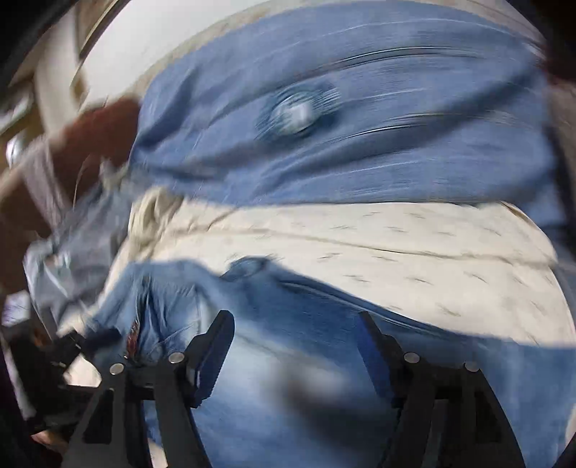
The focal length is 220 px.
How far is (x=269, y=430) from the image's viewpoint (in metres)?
0.134

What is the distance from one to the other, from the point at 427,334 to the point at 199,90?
0.613m

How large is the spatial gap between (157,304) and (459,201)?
44.3cm

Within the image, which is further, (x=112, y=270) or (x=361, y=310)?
(x=112, y=270)

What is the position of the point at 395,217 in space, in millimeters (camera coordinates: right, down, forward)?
(147, -52, 289)

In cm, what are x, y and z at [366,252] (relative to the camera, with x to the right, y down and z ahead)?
(9.2, -0.1, 26.4)

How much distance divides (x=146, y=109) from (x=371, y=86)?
1.993 ft

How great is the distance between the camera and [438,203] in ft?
0.919

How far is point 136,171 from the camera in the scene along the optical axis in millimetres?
523

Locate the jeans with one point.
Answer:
(306,341)

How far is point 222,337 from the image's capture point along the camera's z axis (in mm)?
93

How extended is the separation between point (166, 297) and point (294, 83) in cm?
41.0

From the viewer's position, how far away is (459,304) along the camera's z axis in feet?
0.562

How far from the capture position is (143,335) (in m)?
0.197

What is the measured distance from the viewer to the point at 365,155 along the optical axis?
0.311m

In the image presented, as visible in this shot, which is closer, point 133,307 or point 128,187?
point 133,307

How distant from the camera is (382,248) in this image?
258mm

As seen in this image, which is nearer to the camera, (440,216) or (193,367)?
(193,367)
